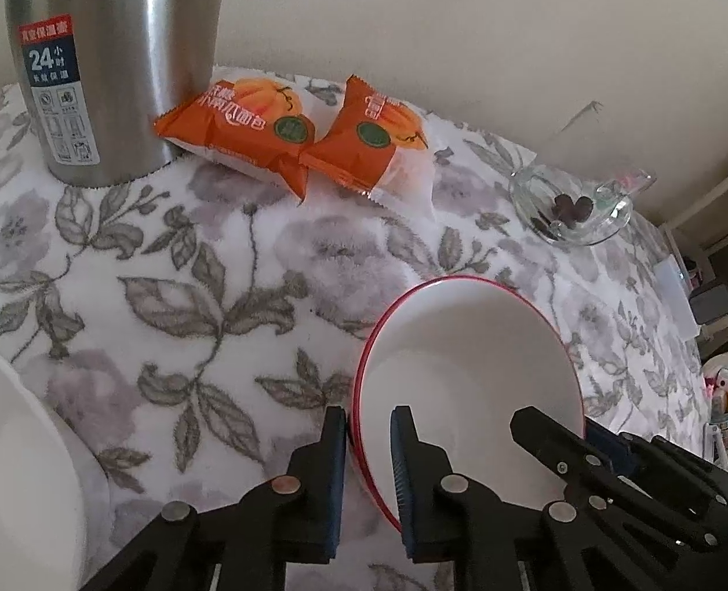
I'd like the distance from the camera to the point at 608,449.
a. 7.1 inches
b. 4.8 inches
b

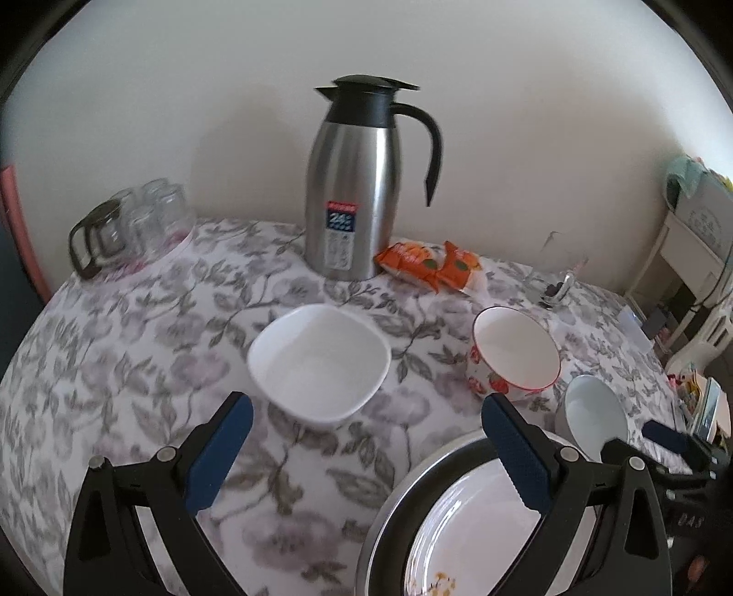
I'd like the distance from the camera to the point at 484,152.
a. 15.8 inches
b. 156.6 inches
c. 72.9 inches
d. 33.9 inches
a

